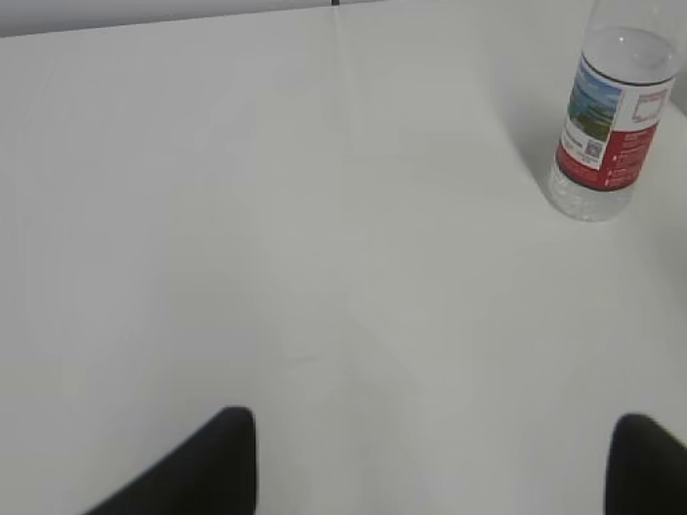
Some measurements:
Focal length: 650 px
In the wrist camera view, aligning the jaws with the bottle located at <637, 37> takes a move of 11.6 centimeters right and 6.4 centimeters up.
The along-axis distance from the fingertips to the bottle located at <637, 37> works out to 30.1 centimeters.
